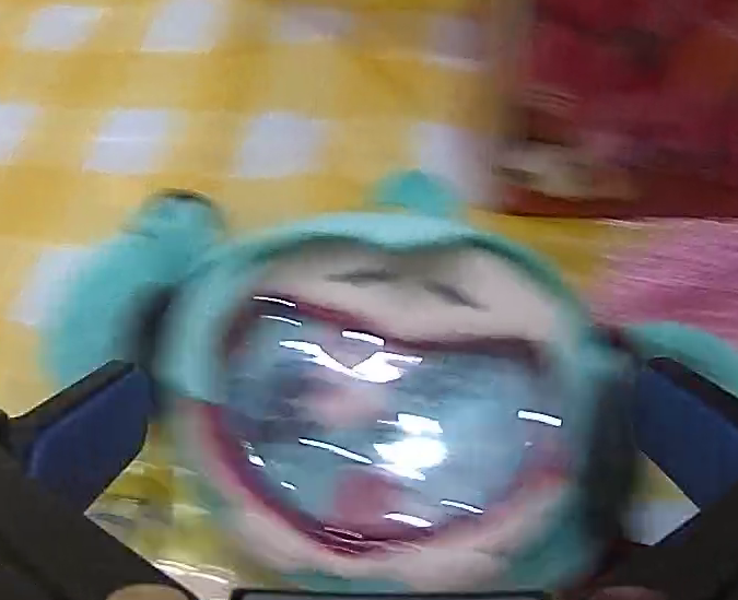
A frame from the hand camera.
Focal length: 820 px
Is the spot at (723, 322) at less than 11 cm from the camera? nope
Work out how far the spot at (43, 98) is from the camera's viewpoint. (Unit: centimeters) about 26.8 cm
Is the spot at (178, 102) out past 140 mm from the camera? yep
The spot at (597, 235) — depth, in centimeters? about 21.9 cm
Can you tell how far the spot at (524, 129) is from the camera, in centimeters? about 20.3 cm
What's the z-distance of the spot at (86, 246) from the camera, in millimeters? about 228 mm
